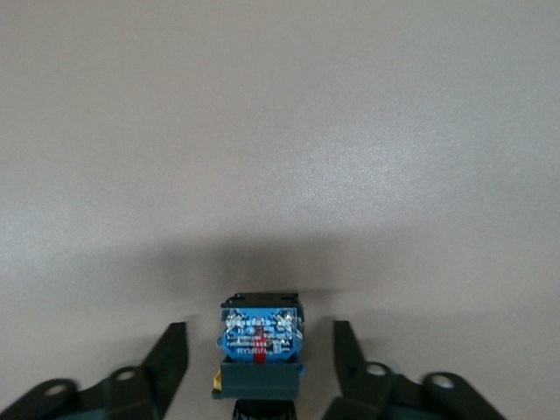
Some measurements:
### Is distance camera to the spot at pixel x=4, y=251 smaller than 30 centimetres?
yes

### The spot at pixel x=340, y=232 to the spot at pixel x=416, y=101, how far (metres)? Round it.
0.07 metres

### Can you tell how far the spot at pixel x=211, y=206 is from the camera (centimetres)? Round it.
17 centimetres

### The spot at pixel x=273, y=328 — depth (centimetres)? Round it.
14 centimetres

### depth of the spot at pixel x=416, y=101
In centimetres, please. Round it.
16 centimetres

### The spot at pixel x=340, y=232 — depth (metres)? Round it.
0.16 metres

